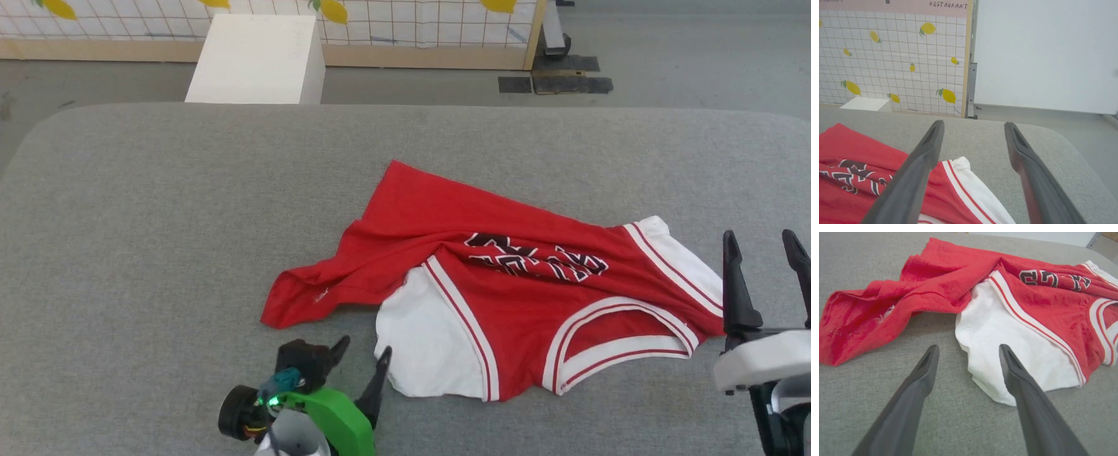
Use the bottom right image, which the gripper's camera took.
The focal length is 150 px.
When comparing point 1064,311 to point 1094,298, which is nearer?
point 1064,311

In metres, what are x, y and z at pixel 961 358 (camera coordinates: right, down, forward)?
(-0.007, 0.014, 0.147)

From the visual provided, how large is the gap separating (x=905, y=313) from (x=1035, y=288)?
166 millimetres

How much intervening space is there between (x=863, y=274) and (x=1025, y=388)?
21.5 centimetres

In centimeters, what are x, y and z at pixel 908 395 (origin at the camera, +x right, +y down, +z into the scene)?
(-2.7, 2.4, 6.9)

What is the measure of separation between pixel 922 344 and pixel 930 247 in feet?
0.59

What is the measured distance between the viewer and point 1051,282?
0.20 m

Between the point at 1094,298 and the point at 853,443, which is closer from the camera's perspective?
the point at 853,443

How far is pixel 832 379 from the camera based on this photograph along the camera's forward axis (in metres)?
0.11

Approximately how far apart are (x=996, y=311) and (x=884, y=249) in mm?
196

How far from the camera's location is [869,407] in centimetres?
11.2

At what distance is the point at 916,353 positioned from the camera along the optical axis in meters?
0.14

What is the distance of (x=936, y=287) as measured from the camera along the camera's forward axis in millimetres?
131

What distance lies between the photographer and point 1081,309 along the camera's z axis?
0.703 ft

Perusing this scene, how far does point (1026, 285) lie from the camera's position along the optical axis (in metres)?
0.19

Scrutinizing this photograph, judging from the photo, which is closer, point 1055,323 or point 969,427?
point 969,427

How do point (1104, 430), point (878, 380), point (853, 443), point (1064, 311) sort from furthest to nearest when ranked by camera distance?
point (1064, 311), point (1104, 430), point (878, 380), point (853, 443)

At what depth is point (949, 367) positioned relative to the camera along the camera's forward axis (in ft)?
0.46

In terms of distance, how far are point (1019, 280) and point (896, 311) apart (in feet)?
0.49

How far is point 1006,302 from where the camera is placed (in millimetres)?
174

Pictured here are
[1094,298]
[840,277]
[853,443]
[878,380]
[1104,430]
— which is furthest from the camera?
[1094,298]

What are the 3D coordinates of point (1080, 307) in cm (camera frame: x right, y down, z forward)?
(15.9, -5.2, 21.5)
